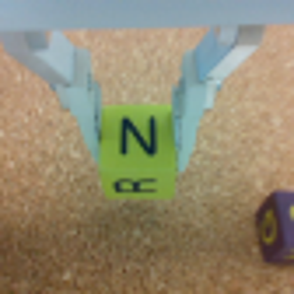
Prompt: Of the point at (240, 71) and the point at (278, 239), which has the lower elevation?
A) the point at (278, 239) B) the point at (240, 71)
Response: B) the point at (240, 71)

